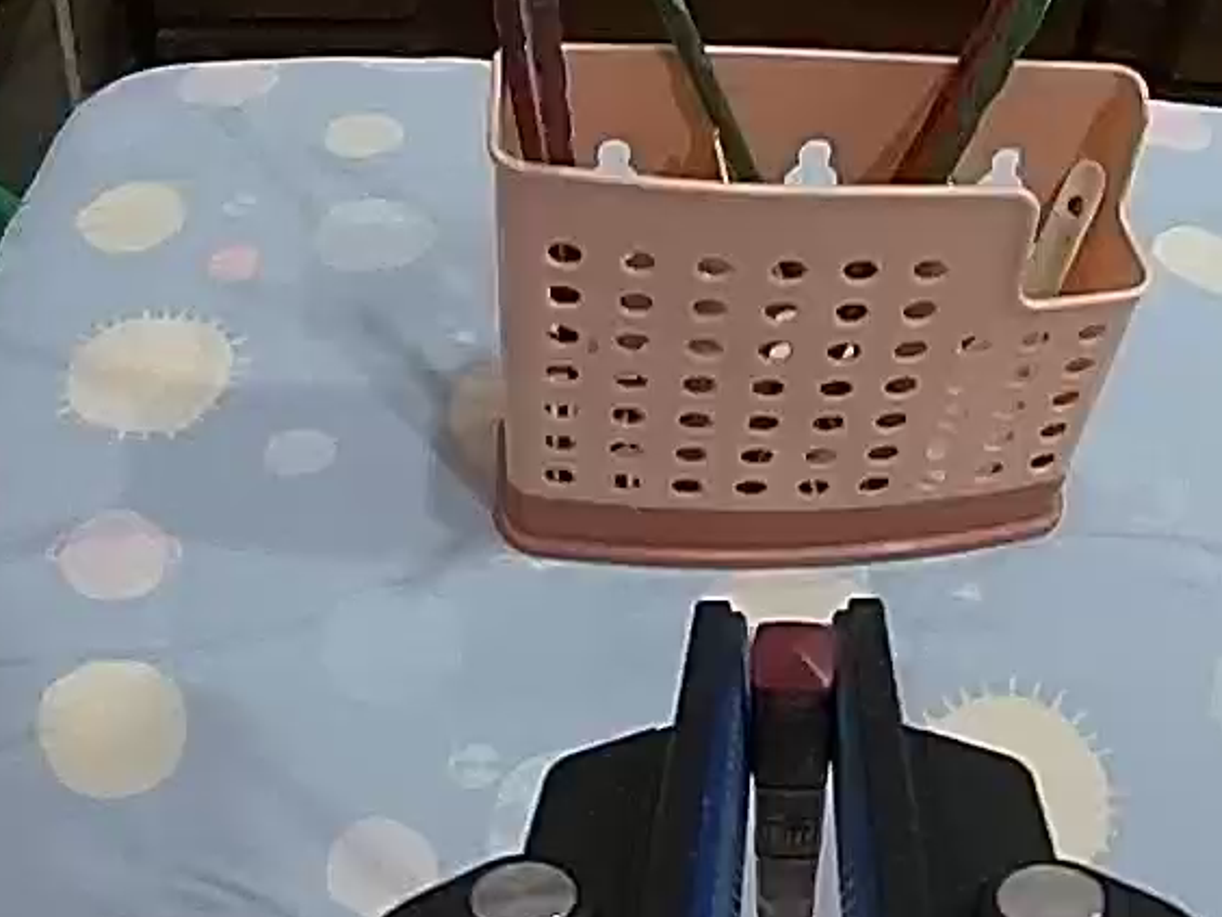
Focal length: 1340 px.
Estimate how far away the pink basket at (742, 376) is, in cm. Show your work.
True size ≈ 17.6 cm
Opposite edges: (499, 302), (1131, 311)
Size in the image = √((1131 - 499)² + (311 - 302)²) = 632 px
Distance from the camera = focal length · true size / size in the image = 1340 · 17.6 / 632 = 37.3 cm
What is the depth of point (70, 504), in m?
0.38
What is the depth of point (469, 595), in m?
0.39
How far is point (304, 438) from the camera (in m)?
0.42
